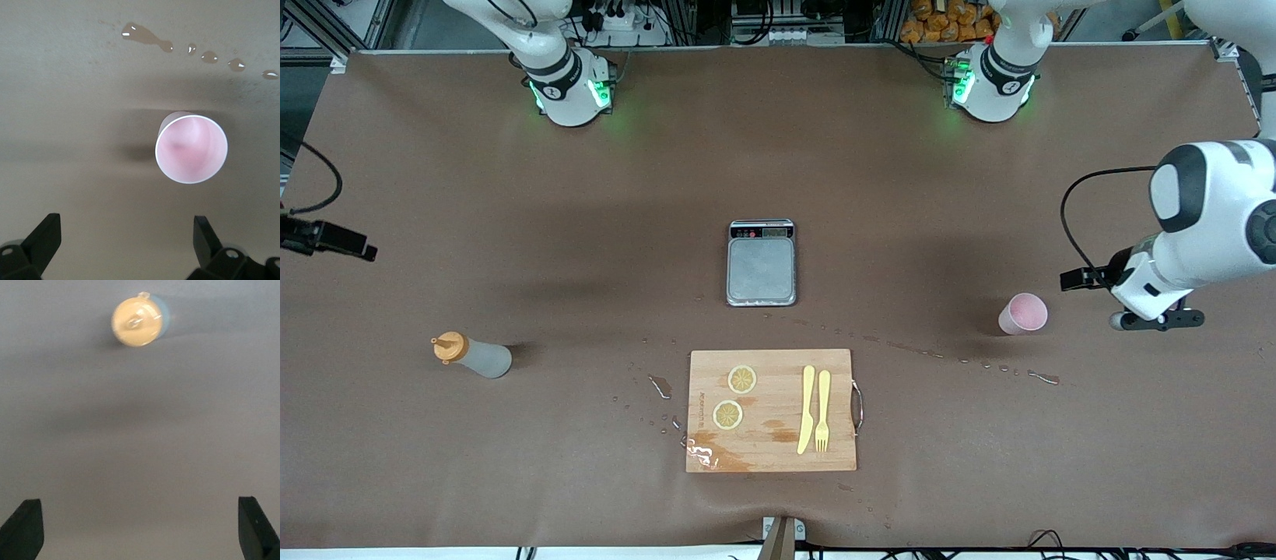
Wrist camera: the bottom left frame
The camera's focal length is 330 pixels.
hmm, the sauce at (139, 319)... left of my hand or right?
left
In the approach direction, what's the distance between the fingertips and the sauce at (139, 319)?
about 20.4 centimeters
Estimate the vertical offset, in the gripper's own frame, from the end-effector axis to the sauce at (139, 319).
up by 10.3 centimeters
